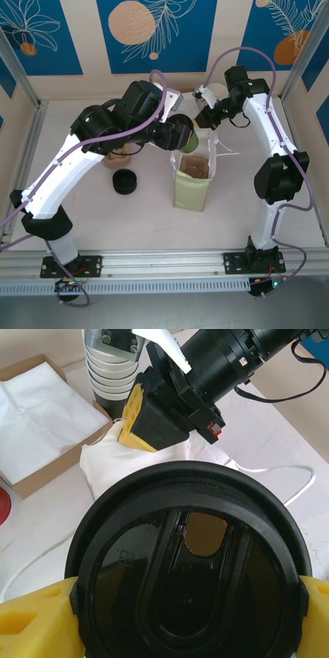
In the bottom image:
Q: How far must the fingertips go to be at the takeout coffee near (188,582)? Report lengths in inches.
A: 0.3
